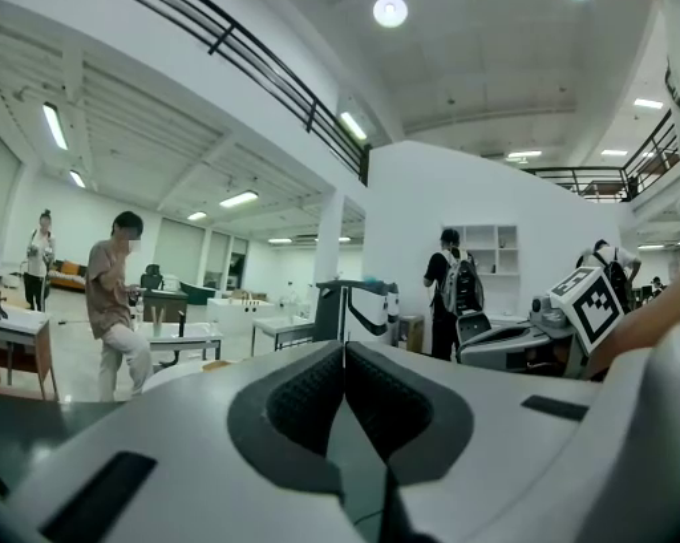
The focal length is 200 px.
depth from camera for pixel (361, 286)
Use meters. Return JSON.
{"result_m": 1.929}
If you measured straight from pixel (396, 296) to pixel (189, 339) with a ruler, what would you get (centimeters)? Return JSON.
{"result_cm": 224.6}
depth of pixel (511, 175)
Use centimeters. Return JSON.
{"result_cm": 217.3}
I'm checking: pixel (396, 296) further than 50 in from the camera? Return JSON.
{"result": true}
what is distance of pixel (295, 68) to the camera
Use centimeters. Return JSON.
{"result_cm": 205.6}
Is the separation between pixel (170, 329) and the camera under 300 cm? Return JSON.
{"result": true}
